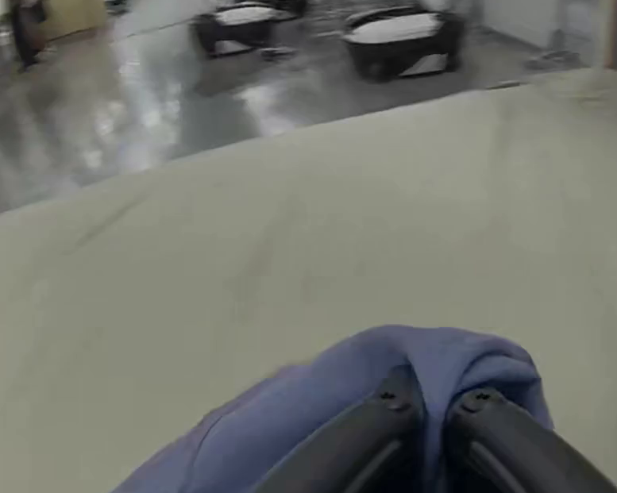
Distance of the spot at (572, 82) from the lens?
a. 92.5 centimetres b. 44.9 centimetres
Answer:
a. 92.5 centimetres
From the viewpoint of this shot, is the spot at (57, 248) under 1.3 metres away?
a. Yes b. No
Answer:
a. Yes
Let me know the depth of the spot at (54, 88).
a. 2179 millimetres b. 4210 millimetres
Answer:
b. 4210 millimetres
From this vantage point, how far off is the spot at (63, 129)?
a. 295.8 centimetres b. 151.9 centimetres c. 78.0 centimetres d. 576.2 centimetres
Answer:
a. 295.8 centimetres
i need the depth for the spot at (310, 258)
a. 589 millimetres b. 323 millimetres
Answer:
a. 589 millimetres
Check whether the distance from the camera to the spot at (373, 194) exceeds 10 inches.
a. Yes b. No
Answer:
a. Yes
